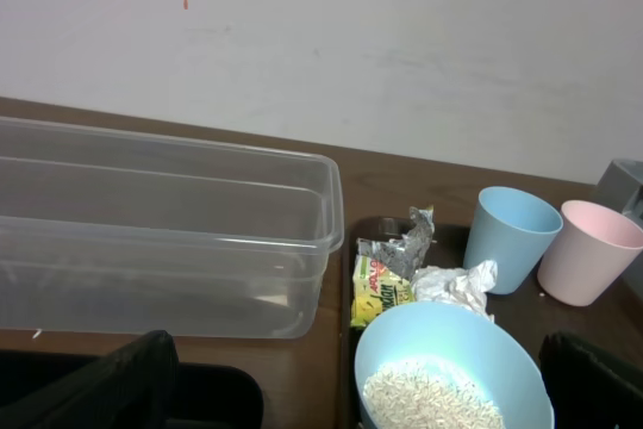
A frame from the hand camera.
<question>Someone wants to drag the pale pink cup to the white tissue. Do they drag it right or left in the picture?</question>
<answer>left</answer>
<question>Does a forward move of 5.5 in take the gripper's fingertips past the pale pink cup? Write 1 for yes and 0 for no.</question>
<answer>0</answer>
